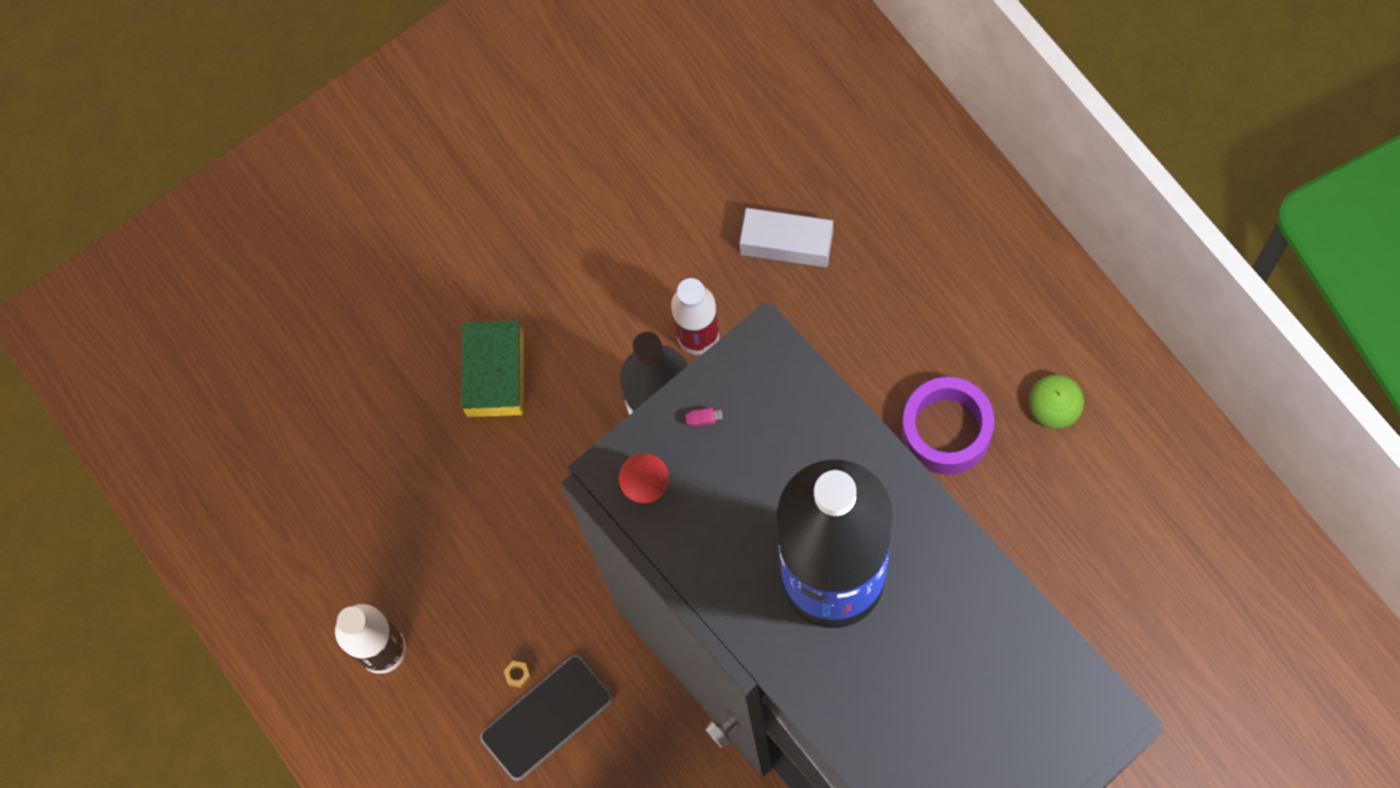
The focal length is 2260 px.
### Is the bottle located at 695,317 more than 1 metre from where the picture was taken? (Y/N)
Y

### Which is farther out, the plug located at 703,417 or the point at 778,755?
point at 778,755

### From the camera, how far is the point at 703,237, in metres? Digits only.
2.67

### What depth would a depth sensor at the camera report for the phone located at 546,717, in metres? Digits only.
2.51

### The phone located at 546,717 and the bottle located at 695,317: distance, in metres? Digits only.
0.48

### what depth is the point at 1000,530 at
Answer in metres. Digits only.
2.55

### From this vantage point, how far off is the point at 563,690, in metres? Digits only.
2.52

